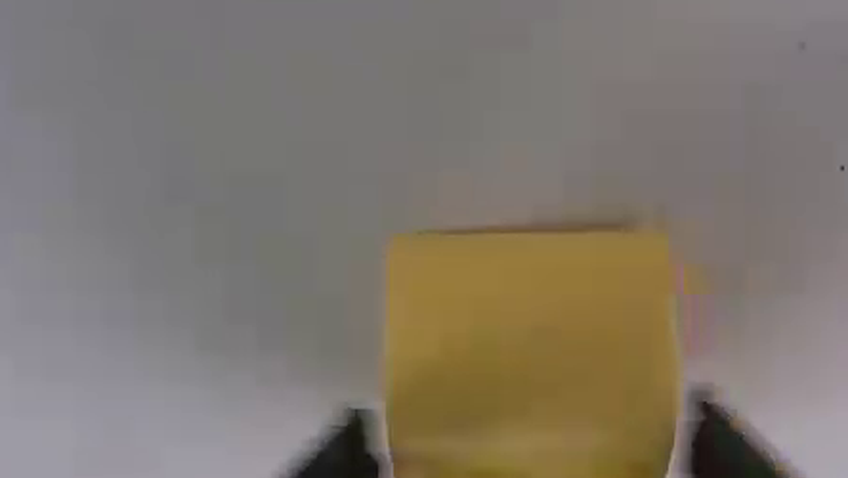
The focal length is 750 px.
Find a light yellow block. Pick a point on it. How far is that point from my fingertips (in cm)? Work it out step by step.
Where the fingertips would meet: pixel (520, 450), depth ≈ 9.5 cm
Light yellow block: pixel (531, 352), depth ≈ 8.2 cm
Forward = object depth - fingertip depth = 8.2 - 9.5 = -1.3 cm
Right of the fingertips ≈ 0.1 cm
Down from the fingertips ≈ -1.5 cm
Straight-line distance = √(forward² + right² + down²) = √((-1.3)² + 0.1² + (-1.5)²) = 2.0 cm
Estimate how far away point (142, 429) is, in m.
0.109
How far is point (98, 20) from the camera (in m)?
0.067
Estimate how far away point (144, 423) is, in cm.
10.8
